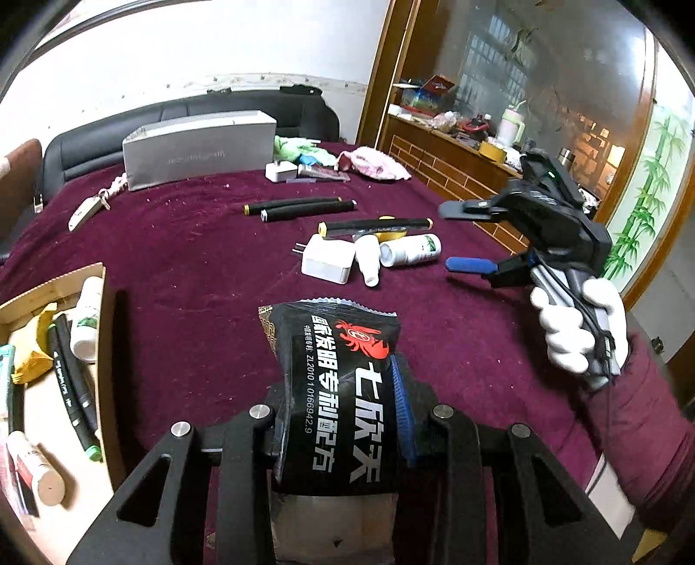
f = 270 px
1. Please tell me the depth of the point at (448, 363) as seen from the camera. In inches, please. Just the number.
8.8
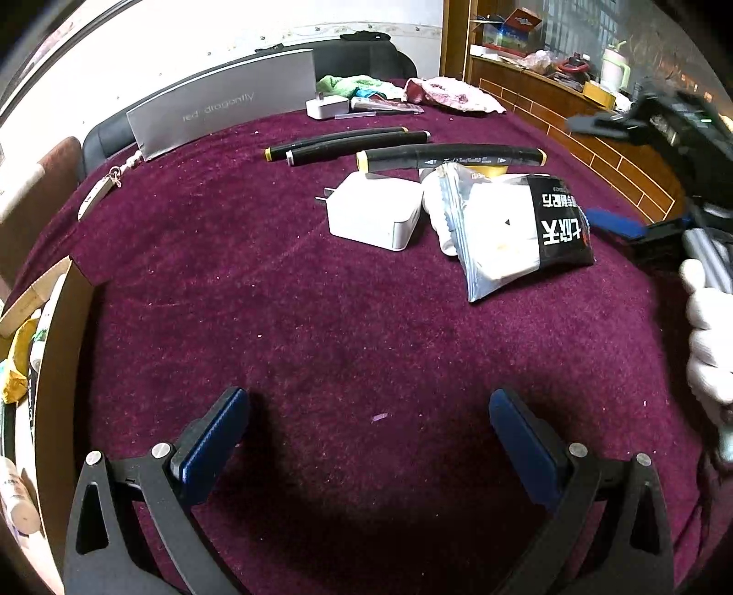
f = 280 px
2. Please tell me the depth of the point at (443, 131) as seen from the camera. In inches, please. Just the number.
11.0
